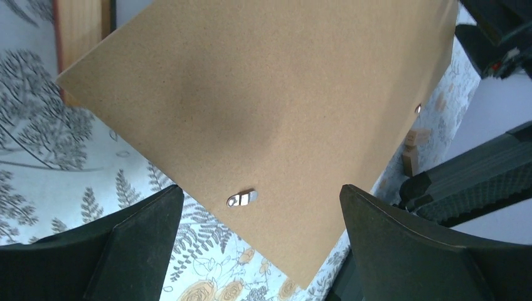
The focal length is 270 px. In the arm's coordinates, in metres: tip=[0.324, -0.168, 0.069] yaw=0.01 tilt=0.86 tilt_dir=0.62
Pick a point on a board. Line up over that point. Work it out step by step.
Board: pixel (269, 106)
Spot straight below the gripper: (232, 169)
Gap right in the image ≈ 0.031 m
Gap up in the image ≈ 0.035 m
Image right, in the arm's axes = (cos(yaw), sin(yaw)) = (cos(0.01), sin(0.01)) = (1.000, 0.010)
Image up, in the arm's axes = (-sin(yaw), cos(yaw)) = (-0.010, 1.000)
Move = gap right × image right + gap up × image up = 0.031 × (1.000, 0.010) + 0.035 × (-0.010, 1.000) = (0.031, 0.035) m
Goal = tip + move = (0.324, -0.168) + (0.031, 0.035) = (0.355, -0.133) m
Length of the move = √(0.031² + 0.035²) = 0.047 m
Lined up to begin with (within 0.02 m)? 0.047 ≥ 0.02, so no
